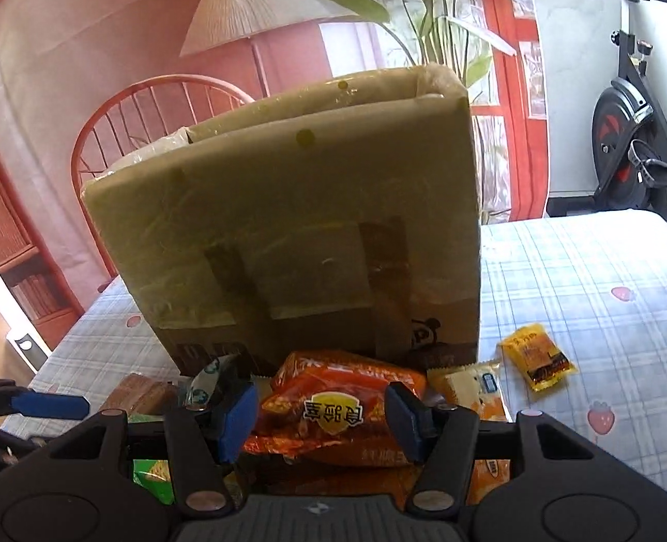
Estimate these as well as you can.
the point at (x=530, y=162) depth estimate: 65 cm
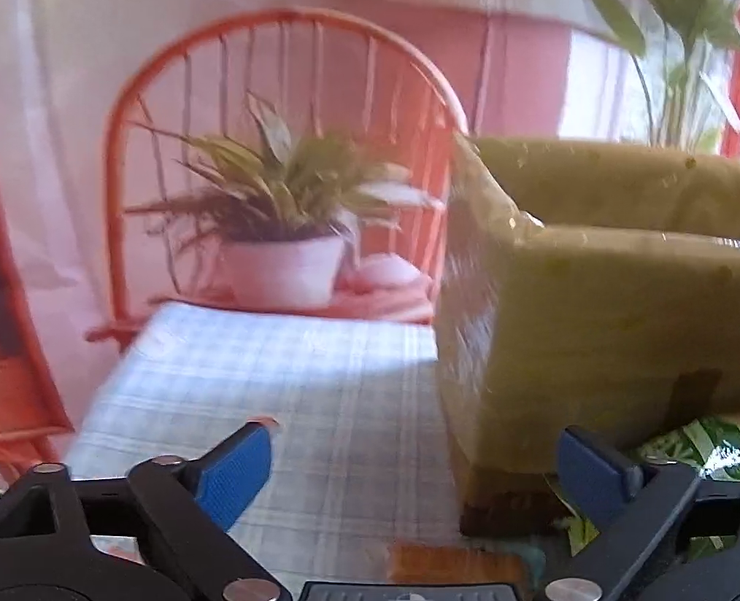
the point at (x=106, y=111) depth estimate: 48 cm
